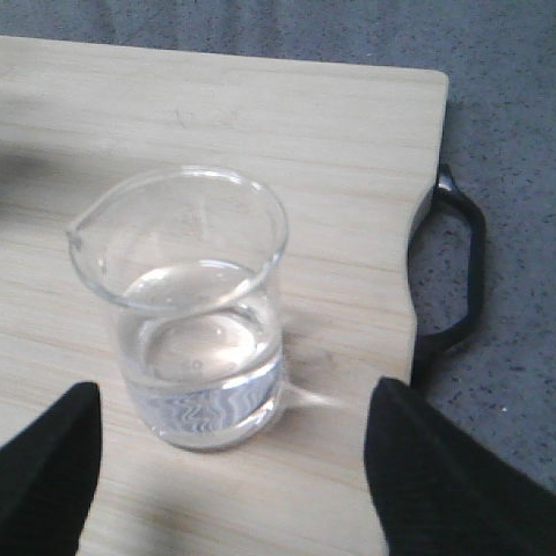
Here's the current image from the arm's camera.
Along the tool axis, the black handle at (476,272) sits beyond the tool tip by 3.8in.
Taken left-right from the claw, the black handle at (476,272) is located 3.4in to the right.
